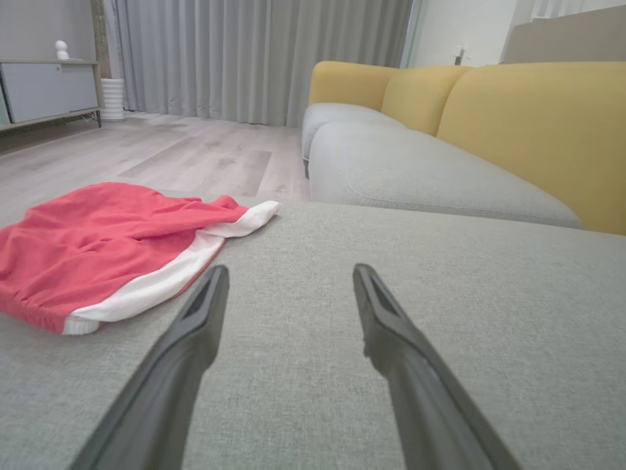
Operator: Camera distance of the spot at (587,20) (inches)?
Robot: 48.0 in
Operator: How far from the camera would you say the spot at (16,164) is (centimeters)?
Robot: 155.9 cm
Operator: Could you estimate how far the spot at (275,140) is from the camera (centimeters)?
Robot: 281.3 cm
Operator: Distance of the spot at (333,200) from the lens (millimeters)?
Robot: 785 mm
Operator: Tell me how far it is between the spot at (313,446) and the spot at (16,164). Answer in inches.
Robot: 85.2 in
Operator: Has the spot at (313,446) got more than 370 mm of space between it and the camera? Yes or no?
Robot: no
